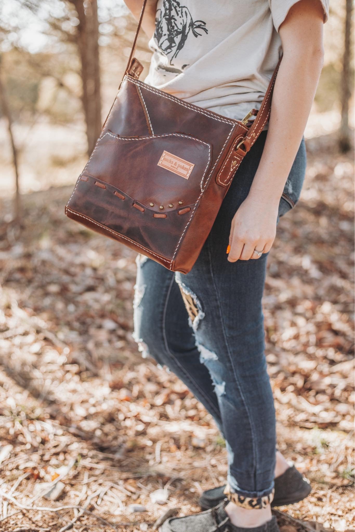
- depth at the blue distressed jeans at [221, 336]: 1181 millimetres.
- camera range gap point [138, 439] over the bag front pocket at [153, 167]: 678 millimetres.
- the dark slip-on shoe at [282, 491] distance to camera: 1384 millimetres.
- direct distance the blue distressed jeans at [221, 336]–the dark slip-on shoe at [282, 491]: 481 millimetres.
